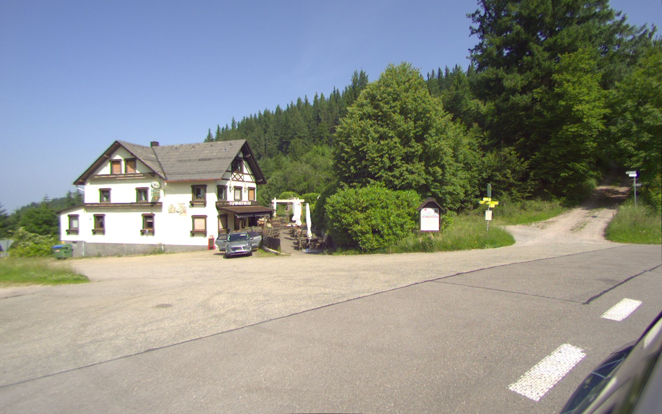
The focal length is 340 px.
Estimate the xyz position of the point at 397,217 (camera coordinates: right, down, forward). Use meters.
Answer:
(3.74, 0.74, 18.09)

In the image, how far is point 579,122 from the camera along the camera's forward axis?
1004 inches

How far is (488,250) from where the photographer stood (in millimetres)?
14889

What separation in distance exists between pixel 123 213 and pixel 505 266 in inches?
1323

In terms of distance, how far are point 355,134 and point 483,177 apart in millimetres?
16723

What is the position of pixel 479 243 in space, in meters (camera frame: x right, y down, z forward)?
(7.39, 1.88, 16.51)

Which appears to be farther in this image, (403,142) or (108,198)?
(108,198)

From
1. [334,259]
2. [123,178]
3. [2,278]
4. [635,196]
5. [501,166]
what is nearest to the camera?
[334,259]

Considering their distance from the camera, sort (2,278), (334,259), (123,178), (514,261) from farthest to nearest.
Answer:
1. (123,178)
2. (2,278)
3. (334,259)
4. (514,261)

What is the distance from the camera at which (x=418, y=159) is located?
2704cm

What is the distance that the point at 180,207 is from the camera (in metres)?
30.6

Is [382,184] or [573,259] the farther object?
[382,184]

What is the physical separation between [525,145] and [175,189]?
3415 centimetres

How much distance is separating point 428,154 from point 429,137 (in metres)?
1.41

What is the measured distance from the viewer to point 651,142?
24.0 meters

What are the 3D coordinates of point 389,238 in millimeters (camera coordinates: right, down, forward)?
(3242, 1772, 17707)

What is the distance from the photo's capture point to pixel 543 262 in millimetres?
9464

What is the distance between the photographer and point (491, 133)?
1541 inches

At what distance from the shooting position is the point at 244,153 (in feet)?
112

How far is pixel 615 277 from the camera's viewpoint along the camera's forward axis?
7.21 metres

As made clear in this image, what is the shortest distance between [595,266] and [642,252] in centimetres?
481

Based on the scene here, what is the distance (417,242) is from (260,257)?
10.4 meters

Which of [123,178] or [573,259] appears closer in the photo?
[573,259]
